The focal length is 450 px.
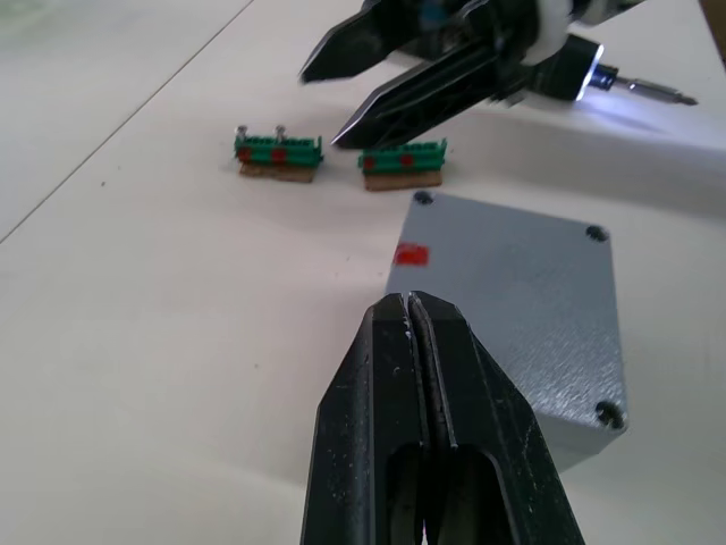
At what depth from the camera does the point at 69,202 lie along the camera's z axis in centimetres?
23.0

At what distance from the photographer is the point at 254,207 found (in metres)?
0.232

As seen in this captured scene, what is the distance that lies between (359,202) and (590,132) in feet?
0.526

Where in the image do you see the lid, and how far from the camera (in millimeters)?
(505,298), 140 millimeters

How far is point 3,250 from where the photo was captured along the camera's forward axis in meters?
0.209

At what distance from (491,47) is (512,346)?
0.119 m

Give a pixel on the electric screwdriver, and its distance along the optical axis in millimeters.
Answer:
(590, 77), 290 millimeters

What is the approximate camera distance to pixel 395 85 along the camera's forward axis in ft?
0.579

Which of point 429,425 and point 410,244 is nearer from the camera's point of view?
point 429,425

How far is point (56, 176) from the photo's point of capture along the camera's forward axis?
0.241m

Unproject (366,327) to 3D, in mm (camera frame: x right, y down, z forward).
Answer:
(1, 10, 79)

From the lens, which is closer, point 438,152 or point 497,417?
point 497,417

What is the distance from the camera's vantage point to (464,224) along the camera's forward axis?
15.7 centimetres

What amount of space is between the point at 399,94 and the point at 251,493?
0.155 meters

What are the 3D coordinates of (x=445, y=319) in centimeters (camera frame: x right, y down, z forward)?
(1.4, 0.8, 7.8)

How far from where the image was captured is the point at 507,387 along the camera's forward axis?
67 millimetres

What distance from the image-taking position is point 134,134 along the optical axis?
0.265 m

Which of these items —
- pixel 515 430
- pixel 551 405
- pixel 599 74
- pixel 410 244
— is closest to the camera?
pixel 515 430
